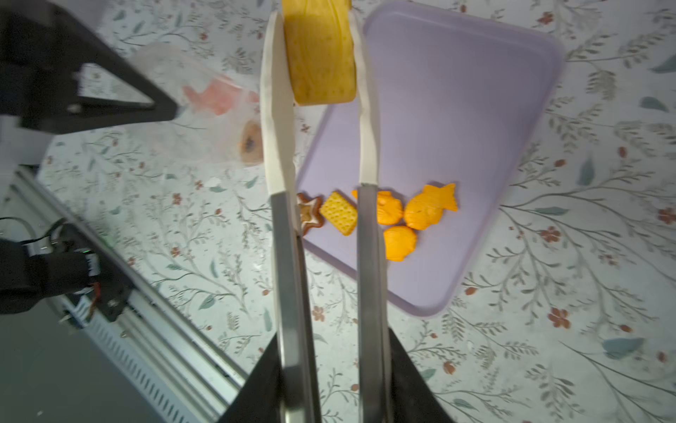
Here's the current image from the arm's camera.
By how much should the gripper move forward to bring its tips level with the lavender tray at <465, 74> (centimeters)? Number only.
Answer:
24.9
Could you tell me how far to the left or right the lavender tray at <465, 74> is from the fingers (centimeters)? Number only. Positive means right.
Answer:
14.9
